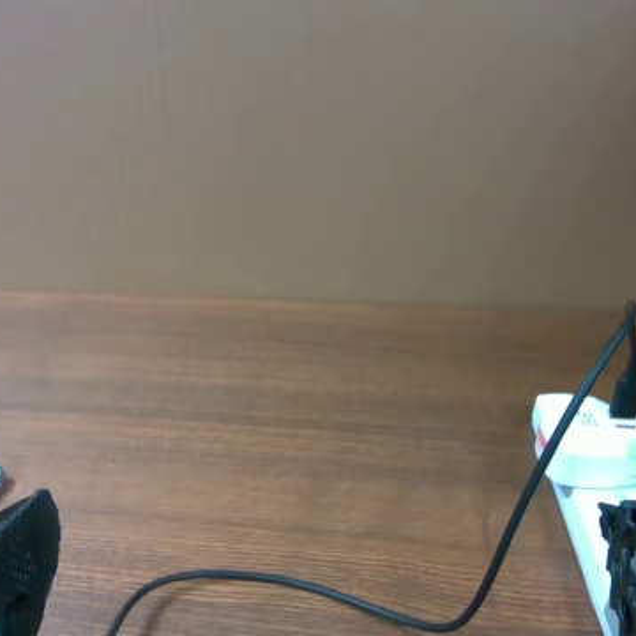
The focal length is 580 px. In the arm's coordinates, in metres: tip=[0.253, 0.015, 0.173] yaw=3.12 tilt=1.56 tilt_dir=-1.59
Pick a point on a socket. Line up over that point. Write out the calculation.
Socket: pixel (606, 463)
Spot straight below the gripper: below the image
Error right in the image ≈ 0.156 m
Error up in the image ≈ 0.190 m
Image right, in the arm's axes = (cos(yaw), sin(yaw)) = (cos(3.12), sin(3.12)) = (-1.000, 0.022)
Image up, in the arm's axes = (-sin(yaw), cos(yaw)) = (-0.022, -1.000)
Move = error right × image right + error up × image up = 0.156 × (-1.000, 0.022) + 0.190 × (-0.022, -1.000) = (-0.160, -0.187) m
Target = tip + move = (0.253, 0.015) + (-0.160, -0.187) = (0.093, -0.172) m
Distance to move = √((-0.160)² + (-0.187)²) = 0.246 m
Lined up to begin with (within 0.02 m)? 0.246 ≥ 0.02, so no
